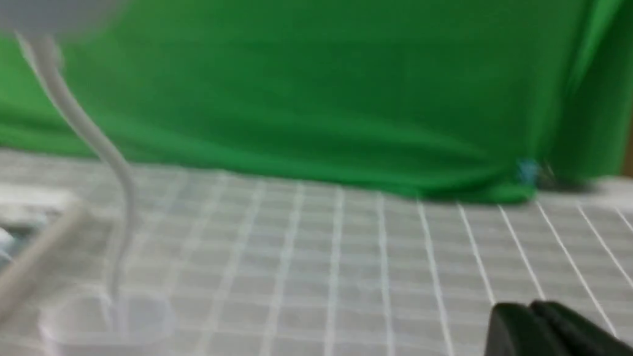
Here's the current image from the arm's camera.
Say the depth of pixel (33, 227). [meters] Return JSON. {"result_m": 0.491}
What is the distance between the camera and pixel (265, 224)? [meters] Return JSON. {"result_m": 0.593}
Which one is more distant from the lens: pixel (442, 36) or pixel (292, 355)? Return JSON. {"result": "pixel (442, 36)"}
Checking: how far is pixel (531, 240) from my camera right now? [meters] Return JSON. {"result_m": 0.596}
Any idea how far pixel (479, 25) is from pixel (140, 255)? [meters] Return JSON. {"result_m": 0.417}
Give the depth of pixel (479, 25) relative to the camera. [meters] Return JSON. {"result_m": 0.593}
